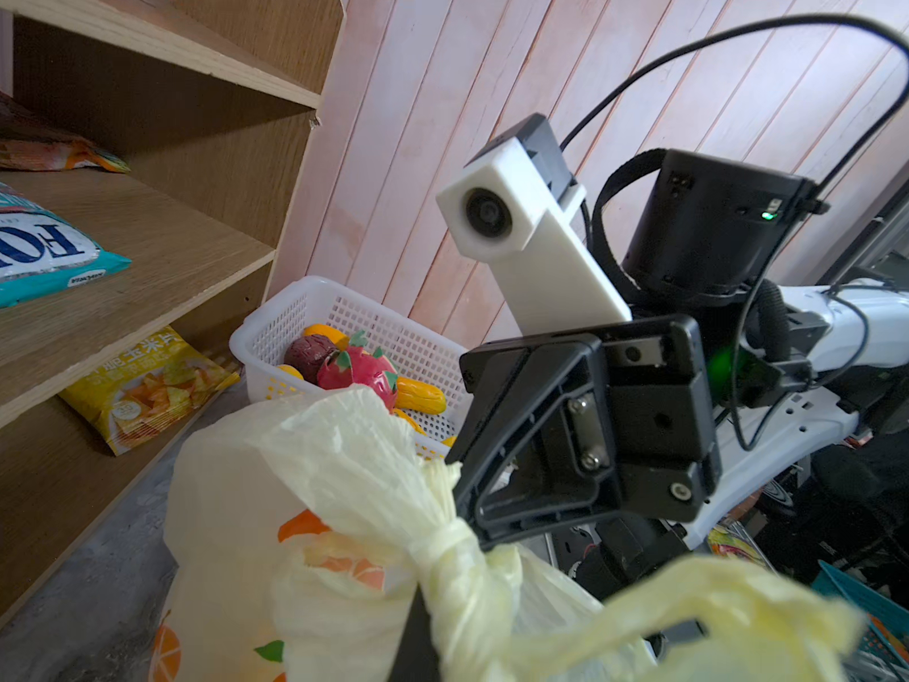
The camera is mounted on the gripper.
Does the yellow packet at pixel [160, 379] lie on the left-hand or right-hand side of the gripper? Left
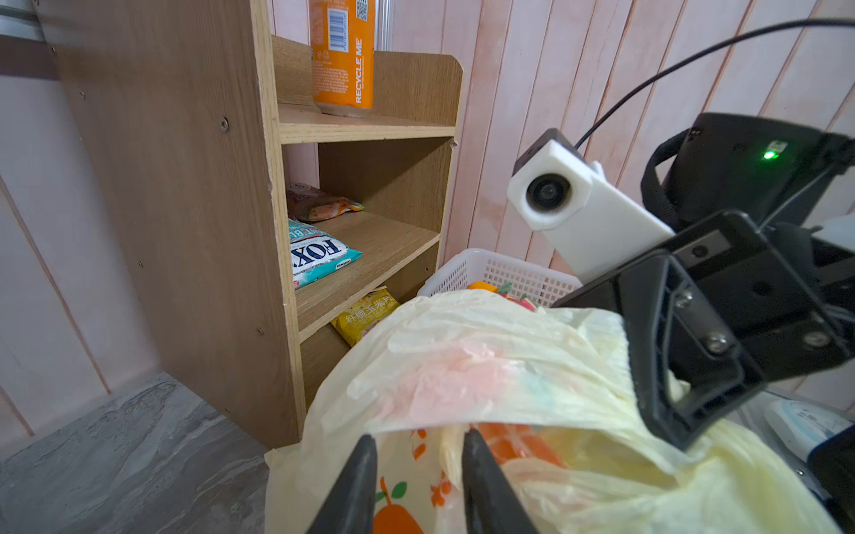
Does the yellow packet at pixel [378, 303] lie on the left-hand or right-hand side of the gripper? Left
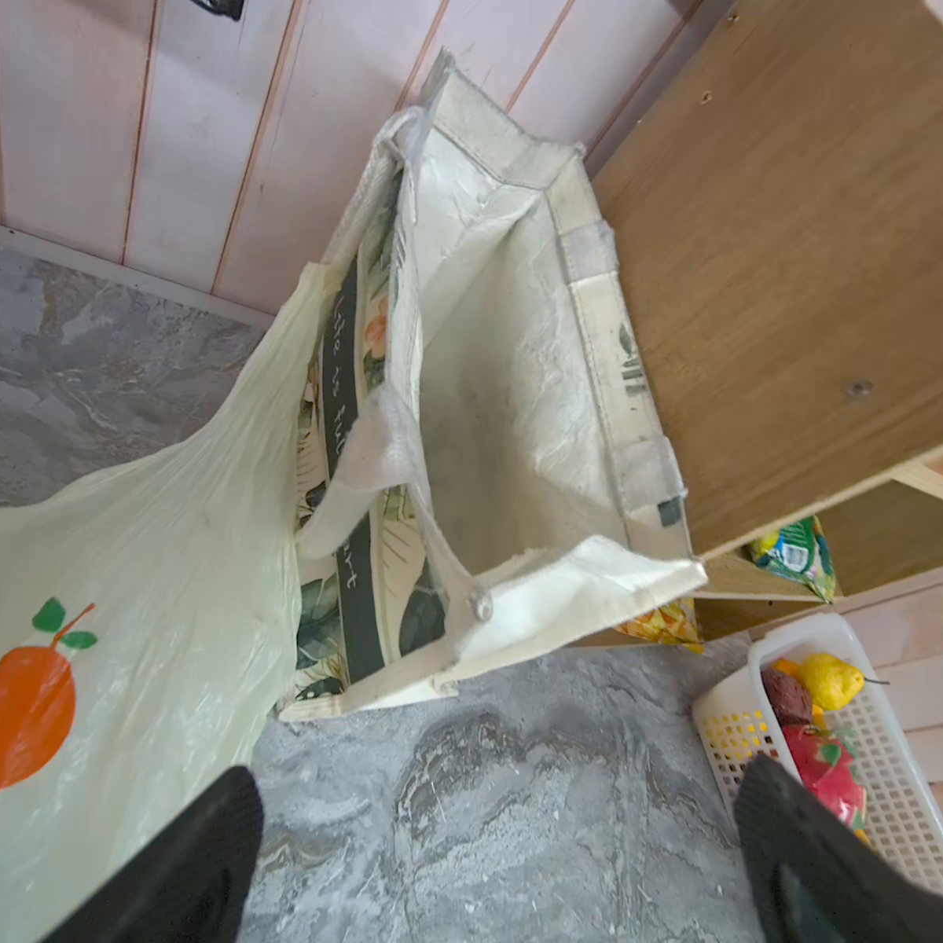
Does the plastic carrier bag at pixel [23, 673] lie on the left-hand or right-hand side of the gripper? Left
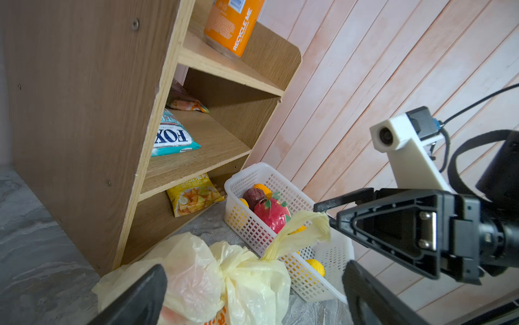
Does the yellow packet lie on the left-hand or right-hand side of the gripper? Left
